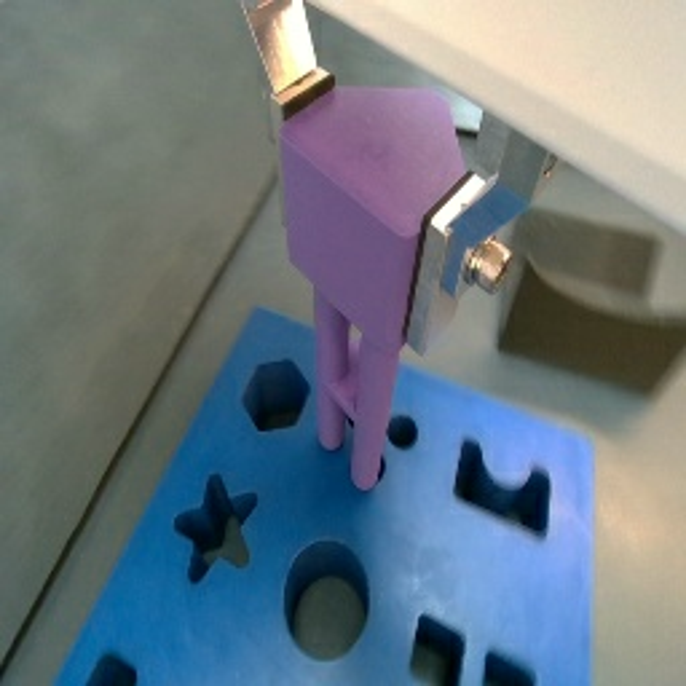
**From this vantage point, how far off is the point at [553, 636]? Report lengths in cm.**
19.7 centimeters

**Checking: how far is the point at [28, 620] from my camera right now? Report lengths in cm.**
25.2 centimeters

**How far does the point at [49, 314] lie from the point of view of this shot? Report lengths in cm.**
27.5 centimeters

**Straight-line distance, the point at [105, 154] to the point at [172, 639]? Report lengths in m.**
0.262 meters

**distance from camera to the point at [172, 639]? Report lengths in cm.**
20.0 centimeters

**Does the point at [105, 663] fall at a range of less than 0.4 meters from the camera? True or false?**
true

